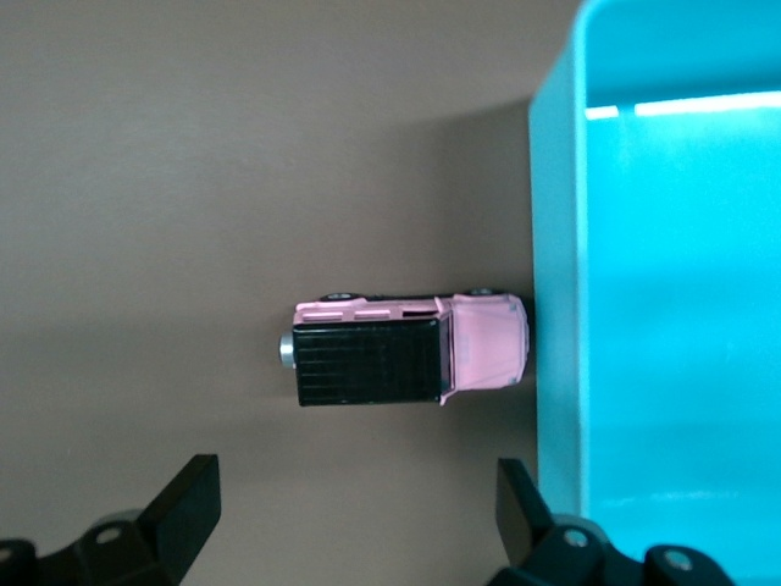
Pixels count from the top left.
Q: is it lined up with the pink jeep toy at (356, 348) within 4.7 cm or not
A: yes
Q: How far forward, along the gripper's axis, is the pink jeep toy from the tips of the jaws? Reply in plain English.
A: Close to 5.5 cm.
Q: quick check: the turquoise bin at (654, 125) left or right of the tool tip
Reply in plain English.
A: For the turquoise bin, it's right.
Q: How far is the turquoise bin from where the picture was taken? Reply in plain English.
A: I'd say 22.0 cm.
